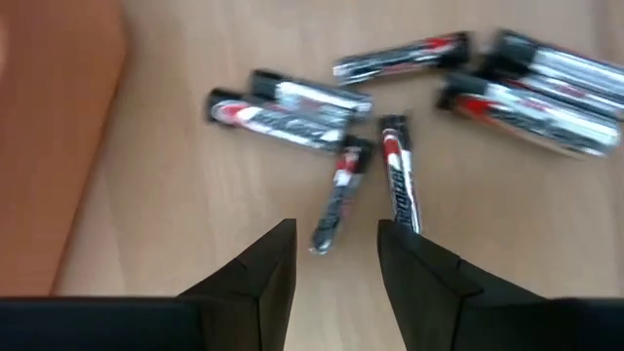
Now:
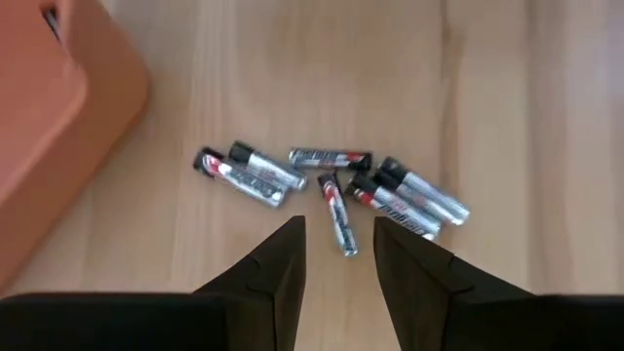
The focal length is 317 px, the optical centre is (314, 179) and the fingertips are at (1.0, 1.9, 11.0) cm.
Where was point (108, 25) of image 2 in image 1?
out of view
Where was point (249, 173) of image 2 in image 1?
[282, 111]
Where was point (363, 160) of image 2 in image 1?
[456, 46]
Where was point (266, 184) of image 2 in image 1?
[310, 123]
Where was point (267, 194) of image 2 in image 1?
[314, 137]
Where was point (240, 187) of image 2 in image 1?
[273, 135]
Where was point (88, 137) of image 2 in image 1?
[51, 105]
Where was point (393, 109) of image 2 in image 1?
out of view
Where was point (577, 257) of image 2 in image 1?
out of view
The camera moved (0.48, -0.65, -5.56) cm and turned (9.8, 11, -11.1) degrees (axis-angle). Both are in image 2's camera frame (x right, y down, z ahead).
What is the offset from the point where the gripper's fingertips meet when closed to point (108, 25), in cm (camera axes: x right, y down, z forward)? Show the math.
In image 1: out of view, so can't triangulate
Depth by eye ≈ 12.9 cm
Right of the camera = (x − centre x) × depth / focal length = (108 − 314) × 12.9 / 317 = -8.4 cm
Down from the camera = (y − centre y) × depth / focal length = (25 − 179) × 12.9 / 317 = -6.3 cm
From the fingertips = (right, down, depth) − fingertips = (-8.4, -6.3, 12.9) − (1.0, 1.9, 11.0) = (-9.4, -8.2, 1.9) cm
Between the fingers? no
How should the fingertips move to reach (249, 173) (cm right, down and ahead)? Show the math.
In image 1: (282, 111)
Lens distortion: small
Without the rotation = (282, 111) rotated by (-9.8, -11, 11.1) degrees = (229, 154)
Disparity in x = 229 − 249 = -20 px
Pixels from centre = 229 − 314 = -85 px
Depth = (focal length × move right − pixels from centre × move ahead) / disparity = (317 × 0.48 − (-85) × (-5.56)) / (-20) = (152.16 − 472.6) / (-20) = -320.44 / (-20) = 16.0 cm
Right of the camera = (x − centre x) × depth / focal length = (249 − 314) × 16.0 / 317 = -3.3 cm
Down from the camera = (y − centre y) × depth / focal length = (173 − 179) × 16.0 / 317 = -0.3 cm
From the fingertips = (right, down, depth) − fingertips = (-3.3, -0.3, 16.0) − (1.0, 1.9, 11.0) = (-4.3, -2.2, 5.0) cm
Between the fingers? no
